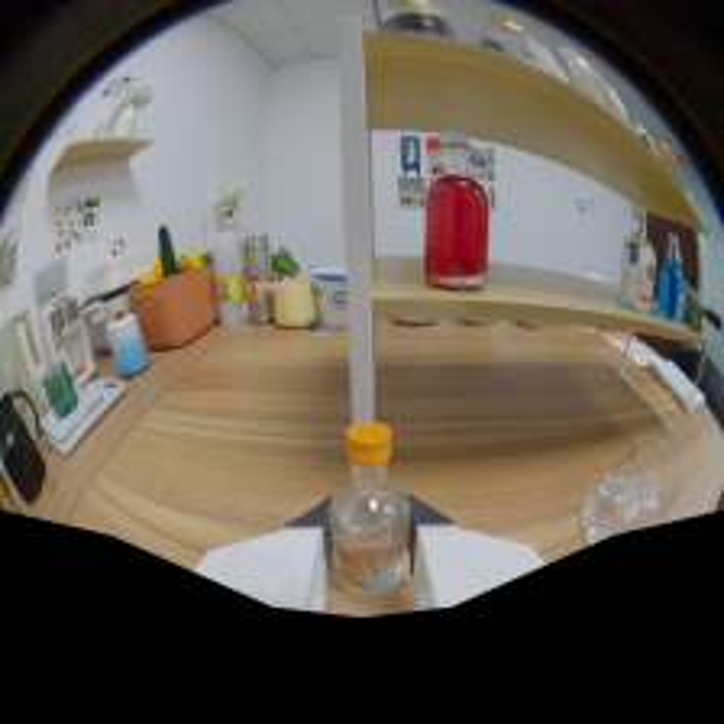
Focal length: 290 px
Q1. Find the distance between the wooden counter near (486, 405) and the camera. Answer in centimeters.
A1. Depth: 31.5 centimeters.

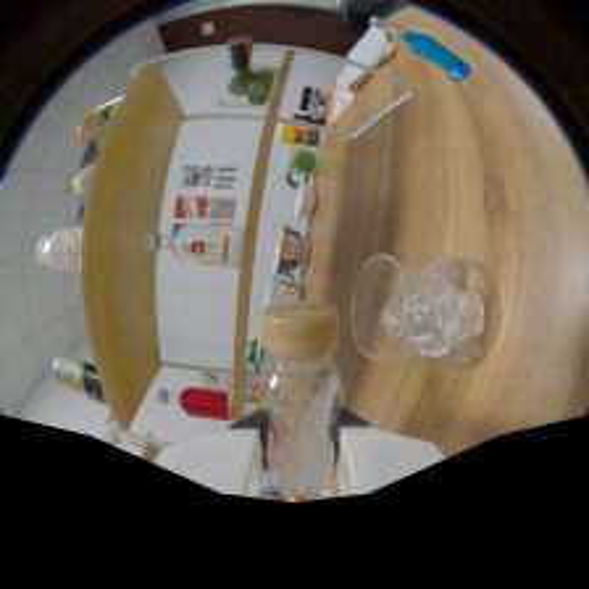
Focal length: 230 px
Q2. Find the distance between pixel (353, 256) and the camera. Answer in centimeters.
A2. Depth: 34.2 centimeters.

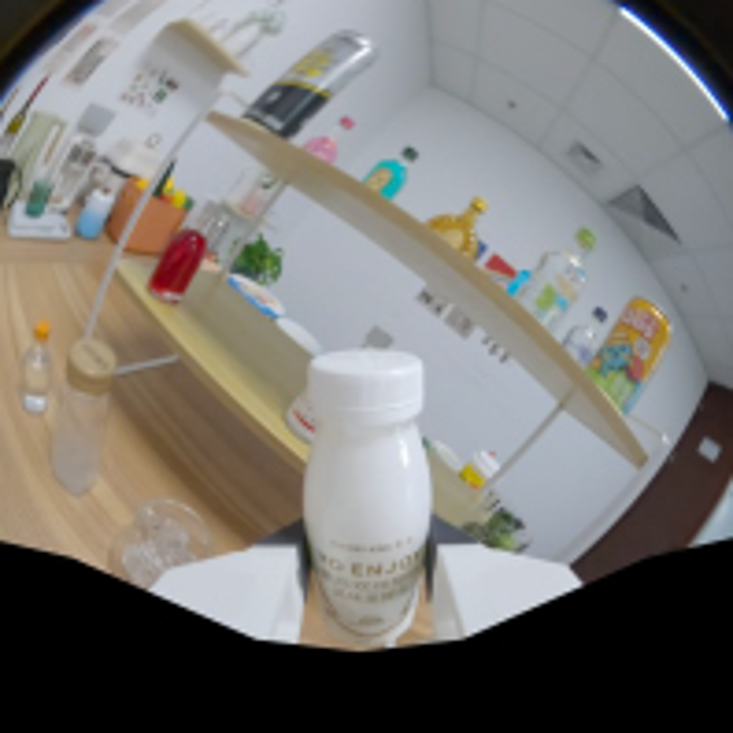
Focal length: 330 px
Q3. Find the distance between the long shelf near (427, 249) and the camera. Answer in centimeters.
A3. Depth: 18.7 centimeters.

